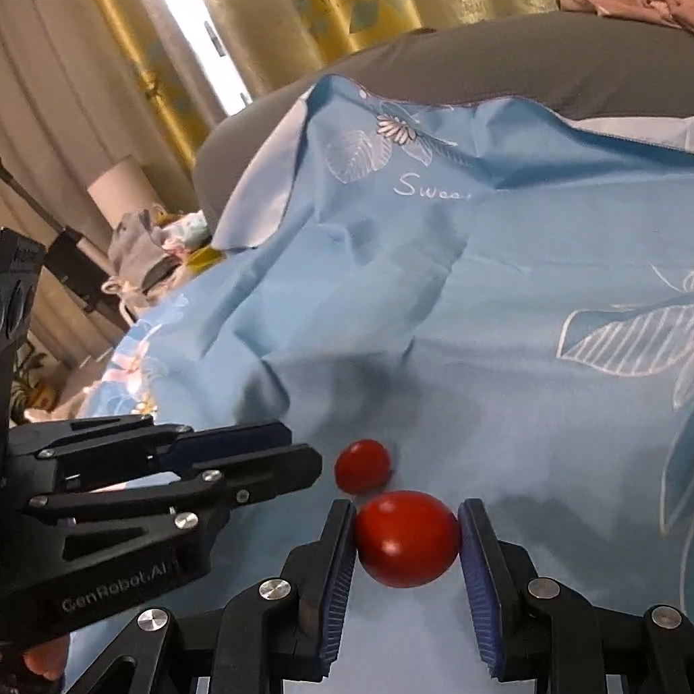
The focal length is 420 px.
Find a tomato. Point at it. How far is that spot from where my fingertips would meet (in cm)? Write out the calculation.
Where the fingertips would meet: pixel (410, 518), depth ≈ 12.9 cm
Tomato: pixel (407, 536), depth ≈ 10.4 cm
Ahead = object depth − fingertip depth = 10.4 − 12.9 = -2.5 cm
Right of the fingertips ≈ -0.1 cm
Down from the fingertips ≈ -0.2 cm
Straight-line distance = √(ahead² + right² + down²) = √((-2.5)² + (-0.1)² + (-0.2)²) = 2.5 cm
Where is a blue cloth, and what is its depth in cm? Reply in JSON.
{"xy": [508, 295], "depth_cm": 25.5}
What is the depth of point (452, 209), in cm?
38.6
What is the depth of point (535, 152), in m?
0.355
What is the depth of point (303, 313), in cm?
33.7
